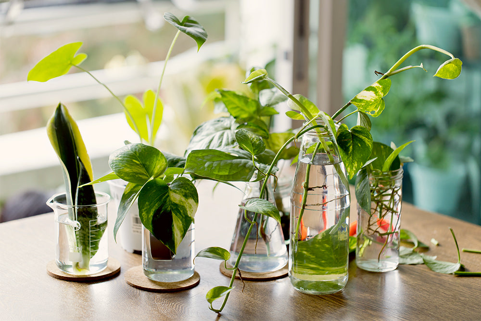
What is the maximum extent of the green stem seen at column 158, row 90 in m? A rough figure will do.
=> 0.17 meters
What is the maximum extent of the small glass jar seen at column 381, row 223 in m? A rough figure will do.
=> 0.15 meters
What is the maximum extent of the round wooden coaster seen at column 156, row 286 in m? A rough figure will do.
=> 0.10 meters
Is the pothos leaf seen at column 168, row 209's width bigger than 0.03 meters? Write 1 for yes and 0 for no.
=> 1
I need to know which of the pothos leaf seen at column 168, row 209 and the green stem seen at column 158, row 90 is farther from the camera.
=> the green stem
